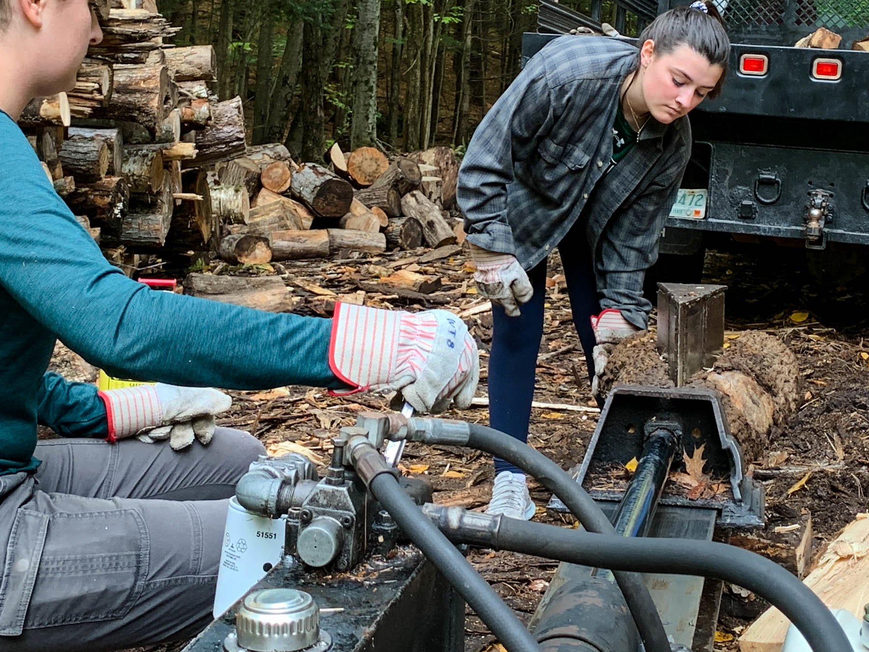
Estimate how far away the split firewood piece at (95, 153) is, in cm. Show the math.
Opposite edges: (59, 154), (121, 154)
Physical span: about 32.6 cm
Apparent span = 121 - 59 = 62 px
Focal length: about 1260 px
Distance from the camera = focal length * physical span / apparent span = 1260 * 32.6 / 62 = 662.5 cm
